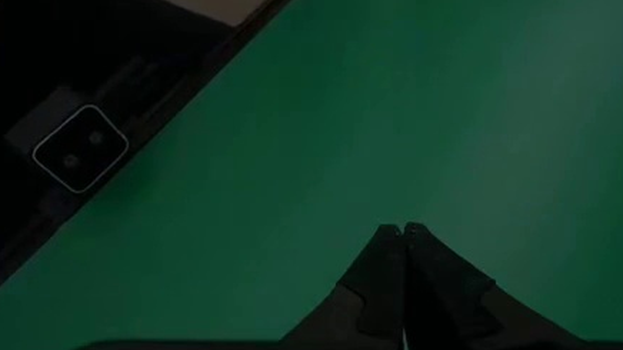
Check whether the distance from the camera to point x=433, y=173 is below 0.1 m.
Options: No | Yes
No
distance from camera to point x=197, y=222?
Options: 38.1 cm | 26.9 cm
26.9 cm
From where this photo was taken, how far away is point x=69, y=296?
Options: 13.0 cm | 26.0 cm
26.0 cm
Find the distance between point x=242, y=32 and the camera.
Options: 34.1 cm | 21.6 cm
34.1 cm
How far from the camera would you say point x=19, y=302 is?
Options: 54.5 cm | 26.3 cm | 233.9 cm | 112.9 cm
26.3 cm
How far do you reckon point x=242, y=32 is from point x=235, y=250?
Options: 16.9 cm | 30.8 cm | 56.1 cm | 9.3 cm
16.9 cm
